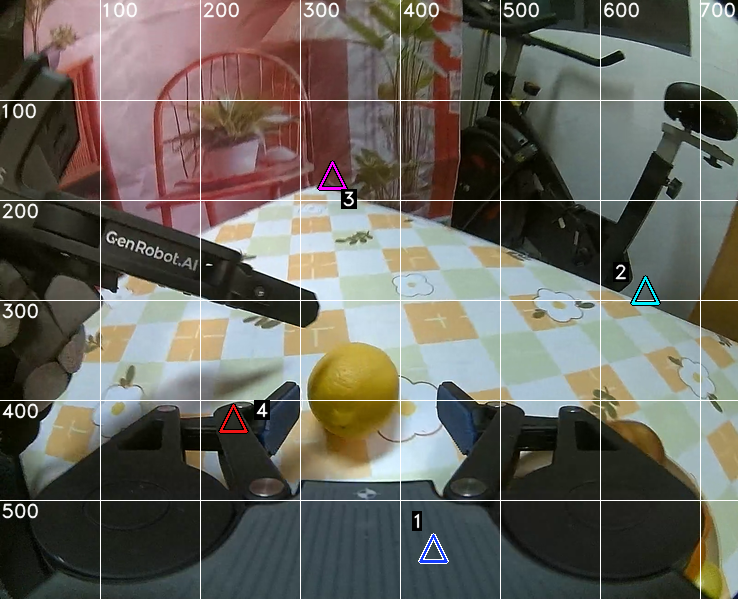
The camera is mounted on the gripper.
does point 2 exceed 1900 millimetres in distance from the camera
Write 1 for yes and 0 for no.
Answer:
0
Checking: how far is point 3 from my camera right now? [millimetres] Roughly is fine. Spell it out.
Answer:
nine hundred twenty-four millimetres
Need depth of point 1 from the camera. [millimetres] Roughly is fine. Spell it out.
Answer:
forty-one millimetres
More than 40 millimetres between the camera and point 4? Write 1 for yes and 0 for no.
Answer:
1
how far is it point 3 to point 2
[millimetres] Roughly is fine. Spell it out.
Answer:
one thousand eighty-eight millimetres
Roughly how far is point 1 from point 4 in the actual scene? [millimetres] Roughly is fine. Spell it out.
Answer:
sixty-two millimetres
